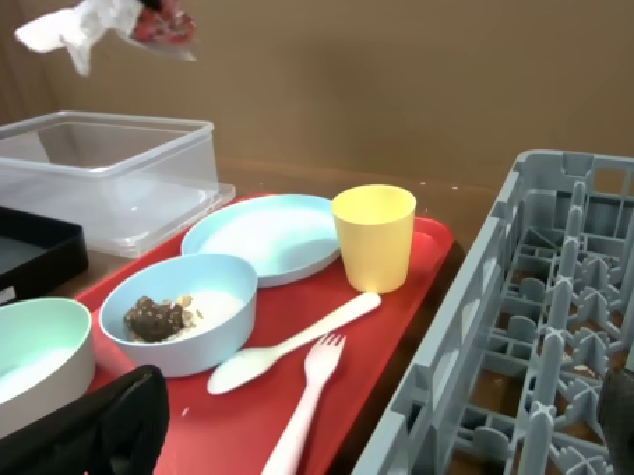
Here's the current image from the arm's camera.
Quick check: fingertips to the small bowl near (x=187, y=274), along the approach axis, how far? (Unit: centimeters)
approx. 27.1 centimeters
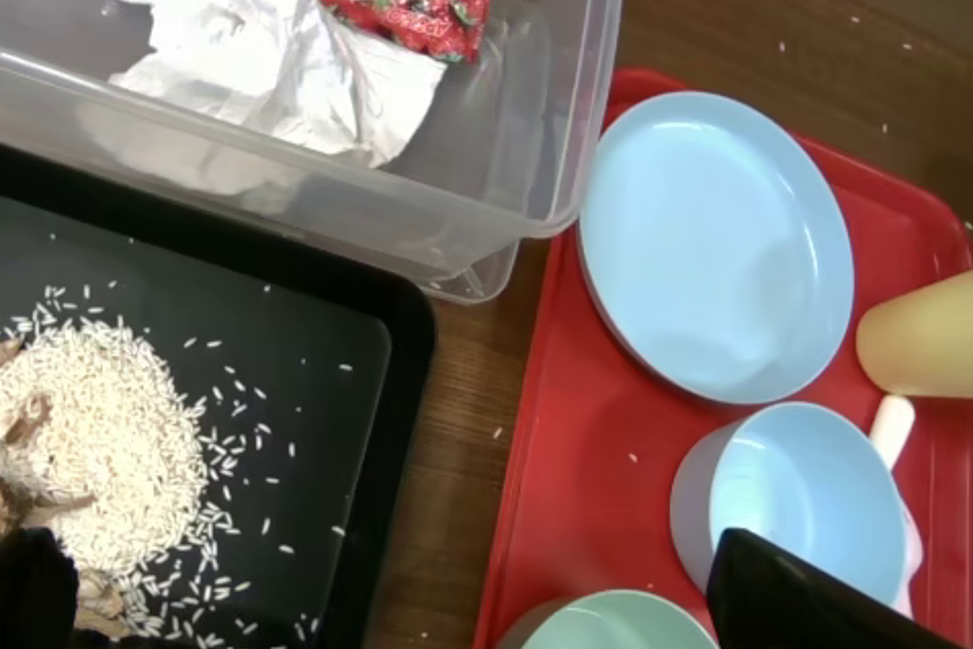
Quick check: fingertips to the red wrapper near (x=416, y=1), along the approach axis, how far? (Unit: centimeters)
approx. 32.1 centimeters
